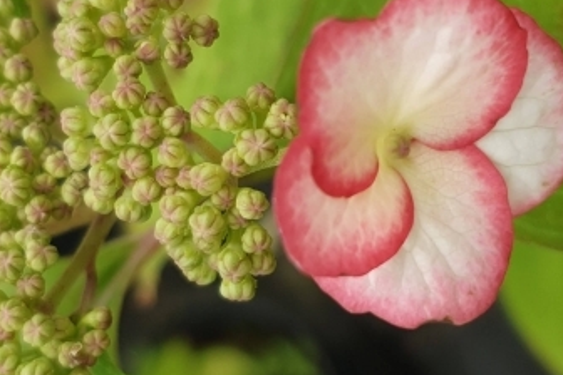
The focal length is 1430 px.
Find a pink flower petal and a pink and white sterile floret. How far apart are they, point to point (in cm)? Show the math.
Pink flower petal: pixel (409, 77), depth ≈ 12.3 cm
Pink and white sterile floret: pixel (426, 148), depth ≈ 12.8 cm
Difference across the image ≈ 0.6 cm
Depth difference = 12.8 − 12.3 = 0.5 cm
Total distance = √(difference across the image² + depth difference²) = √(0.6² + 0.5²) = 0.8 cm
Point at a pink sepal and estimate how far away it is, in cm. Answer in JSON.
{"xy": [540, 124], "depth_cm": 12.8}
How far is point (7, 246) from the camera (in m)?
0.144
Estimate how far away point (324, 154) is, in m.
0.118
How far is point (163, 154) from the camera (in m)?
0.137
